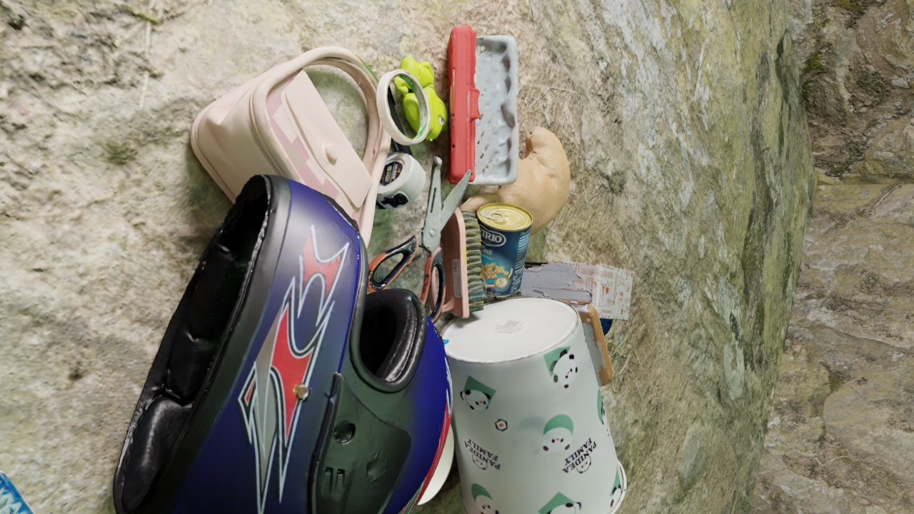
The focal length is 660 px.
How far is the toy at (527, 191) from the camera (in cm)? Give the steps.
Edges: (549, 130), (472, 212)
True size: about 16.7 cm
Apparent size = sqrt((549 - 472)^2 + (212 - 130)^2) = 112 px
Depth = focal length * true size / apparent size = 660 * 16.7 / 112 = 98.4 cm
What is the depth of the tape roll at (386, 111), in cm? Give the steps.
Edges: (394, 69), (412, 145)
True size: about 9.0 cm
Apparent size = sqrt((412 - 394)^2 + (145 - 69)^2) = 78 px
Depth = focal length * true size / apparent size = 660 * 9.0 / 78 = 76.2 cm
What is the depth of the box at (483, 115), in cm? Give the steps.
Edges: (483, 36), (483, 185)
True size: about 19.7 cm
Apparent size = 185 - 36 = 149 px
Depth = focal length * true size / apparent size = 660 * 19.7 / 149 = 87.3 cm
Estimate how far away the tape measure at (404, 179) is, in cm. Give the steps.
Edges: (398, 151), (398, 208)
True size: about 6.6 cm
Apparent size = 208 - 151 = 57 px
Depth = focal length * true size / apparent size = 660 * 6.6 / 57 = 76.4 cm
